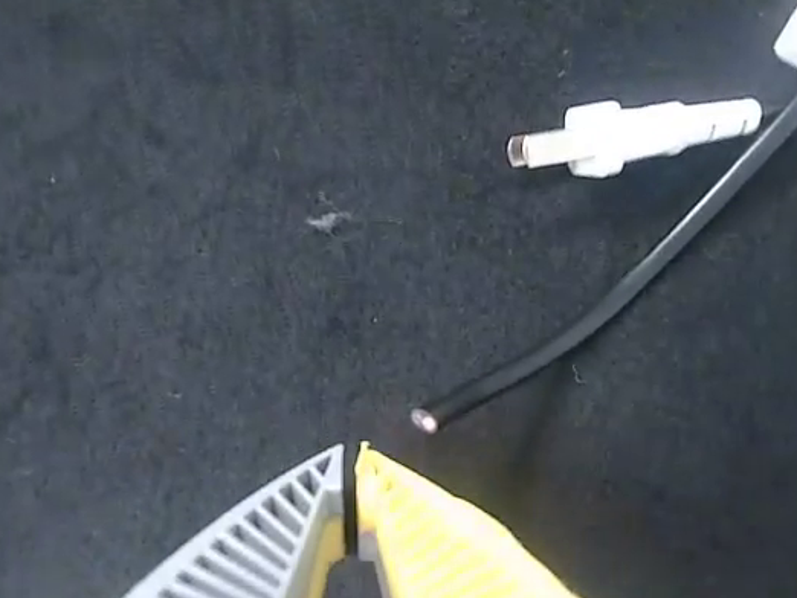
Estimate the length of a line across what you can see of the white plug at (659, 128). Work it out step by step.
True span ~ 5.4 cm
Endpoints: (509, 157), (761, 109)
Span in the image = sqrt((761 - 509)**2 + (157 - 109)**2) = 257 px
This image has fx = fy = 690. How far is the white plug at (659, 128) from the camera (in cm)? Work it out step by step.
Depth = focal length * true span / span in the image = 690 * 5.4 / 257 = 14.5 cm
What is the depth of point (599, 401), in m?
0.149
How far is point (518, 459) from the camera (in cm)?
14.7
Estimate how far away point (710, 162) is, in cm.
15.9
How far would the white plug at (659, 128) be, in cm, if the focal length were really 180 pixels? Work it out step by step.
Depth = focal length * true span / span in the image = 180 * 5.4 / 257 = 3.8 cm
